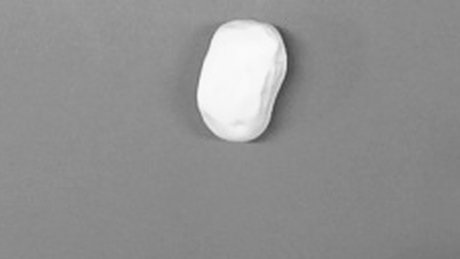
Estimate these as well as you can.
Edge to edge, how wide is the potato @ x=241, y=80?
0.06 m
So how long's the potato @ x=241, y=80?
0.10 m
